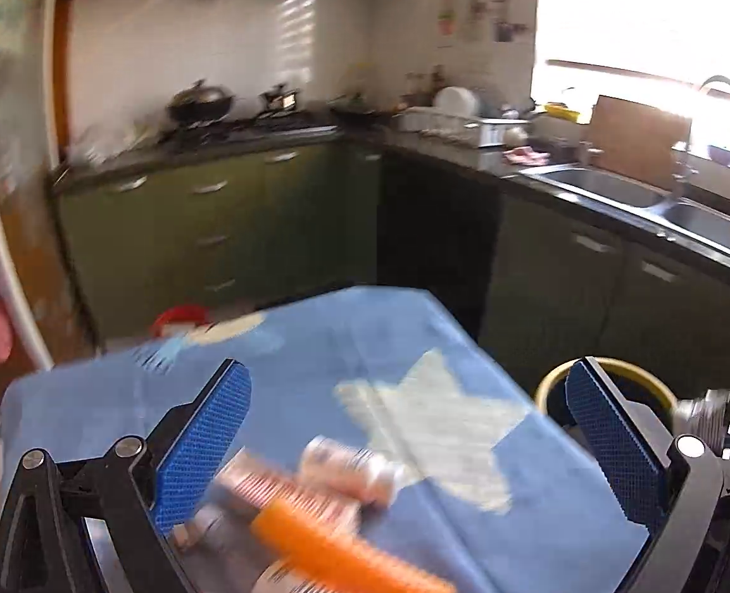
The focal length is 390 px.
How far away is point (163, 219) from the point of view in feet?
4.49

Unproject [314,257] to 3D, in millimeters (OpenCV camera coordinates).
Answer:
(-237, -183, 1834)

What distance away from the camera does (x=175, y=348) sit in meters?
0.45

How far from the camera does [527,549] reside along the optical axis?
0.848 feet

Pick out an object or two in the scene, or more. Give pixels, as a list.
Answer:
- double sink [660, 202]

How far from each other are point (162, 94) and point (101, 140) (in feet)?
1.36

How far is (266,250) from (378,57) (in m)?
1.29

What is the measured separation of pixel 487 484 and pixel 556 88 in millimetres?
1517

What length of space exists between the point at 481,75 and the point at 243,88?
1.18 meters

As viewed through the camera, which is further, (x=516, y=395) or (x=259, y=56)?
(x=259, y=56)

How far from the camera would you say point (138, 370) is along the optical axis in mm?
413

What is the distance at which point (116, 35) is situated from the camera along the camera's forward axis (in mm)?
1251

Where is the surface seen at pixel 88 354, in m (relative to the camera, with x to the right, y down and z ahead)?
(-1.116, 0.258, 1.271)

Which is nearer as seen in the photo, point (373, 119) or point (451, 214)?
point (451, 214)

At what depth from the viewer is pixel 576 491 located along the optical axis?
30.0 centimetres

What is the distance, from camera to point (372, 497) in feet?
0.94

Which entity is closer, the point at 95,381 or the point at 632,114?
the point at 95,381

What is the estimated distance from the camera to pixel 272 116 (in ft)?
5.39
